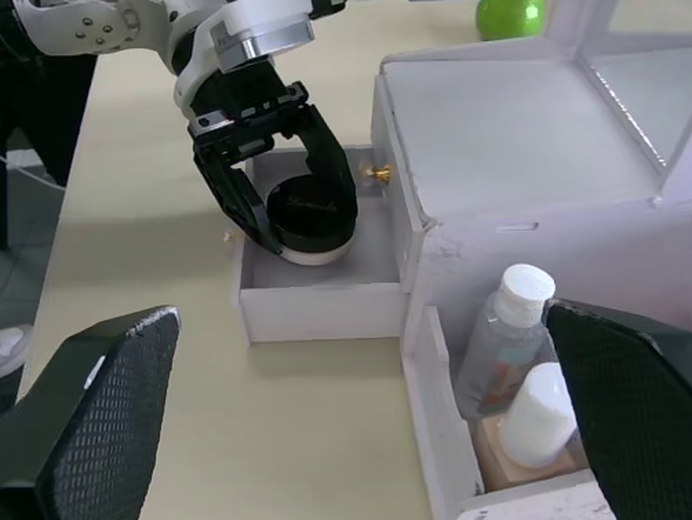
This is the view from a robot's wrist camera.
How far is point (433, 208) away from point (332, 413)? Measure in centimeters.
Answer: Roughly 13.1 centimeters.
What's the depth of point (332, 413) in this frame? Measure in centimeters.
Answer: Roughly 30.6 centimeters from the viewpoint.
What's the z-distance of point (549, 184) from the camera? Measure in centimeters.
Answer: Close to 26.8 centimeters.
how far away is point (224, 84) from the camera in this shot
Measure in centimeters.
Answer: Approximately 29.8 centimeters.
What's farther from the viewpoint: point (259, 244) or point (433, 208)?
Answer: Point (259, 244) is further away.
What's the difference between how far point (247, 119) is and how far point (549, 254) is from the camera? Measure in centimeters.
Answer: By about 5.0 centimeters.
